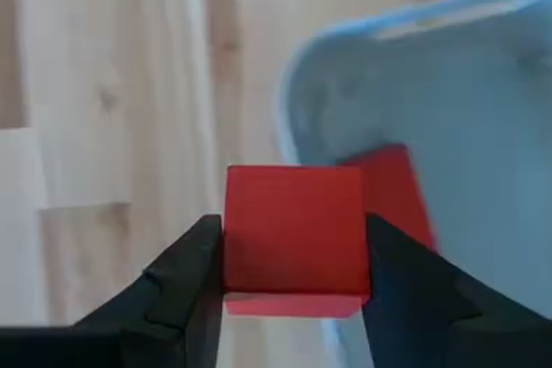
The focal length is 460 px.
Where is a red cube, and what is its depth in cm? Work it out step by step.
Location: (295, 241)
Edge pixels: (295, 166), (295, 316)
Size in pixels = 316 - 166 = 150 px
True size ≈ 3.4 cm
Distance = focal length · true size / size in pixels = 460 · 3.4 / 150 = 10.4 cm
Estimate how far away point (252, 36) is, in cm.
22.4
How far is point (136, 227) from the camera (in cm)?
22.7
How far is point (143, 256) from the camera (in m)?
0.23
